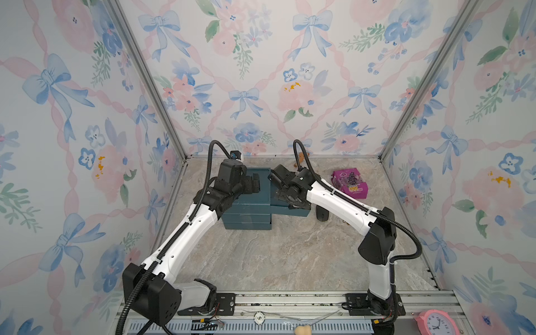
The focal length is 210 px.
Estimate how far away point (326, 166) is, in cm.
120.1
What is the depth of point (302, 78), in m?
0.931
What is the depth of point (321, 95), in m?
0.984
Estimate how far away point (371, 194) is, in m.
1.070
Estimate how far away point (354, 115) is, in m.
1.065
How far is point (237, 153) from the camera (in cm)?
68.4
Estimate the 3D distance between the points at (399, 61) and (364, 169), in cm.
53.9
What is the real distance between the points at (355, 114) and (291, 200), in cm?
67.4
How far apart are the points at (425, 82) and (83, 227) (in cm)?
134.9
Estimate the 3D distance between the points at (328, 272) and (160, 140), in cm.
98.1
